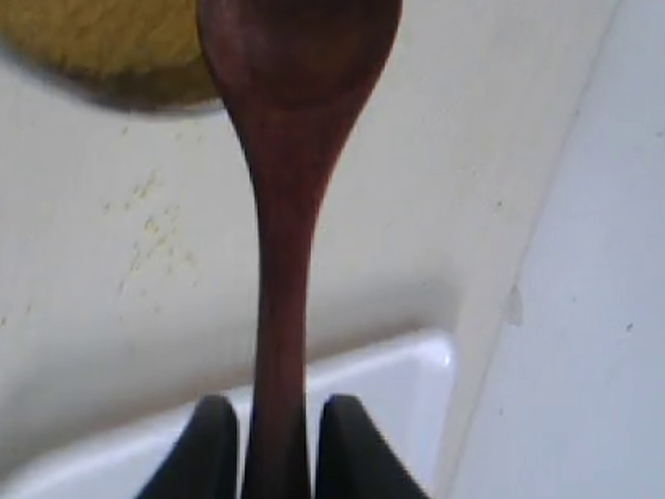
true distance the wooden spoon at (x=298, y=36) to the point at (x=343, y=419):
5 centimetres
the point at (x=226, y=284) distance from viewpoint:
29 centimetres
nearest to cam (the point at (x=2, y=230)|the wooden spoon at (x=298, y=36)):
The wooden spoon at (x=298, y=36)
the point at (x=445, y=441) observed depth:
46 centimetres
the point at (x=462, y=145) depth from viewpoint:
37 centimetres
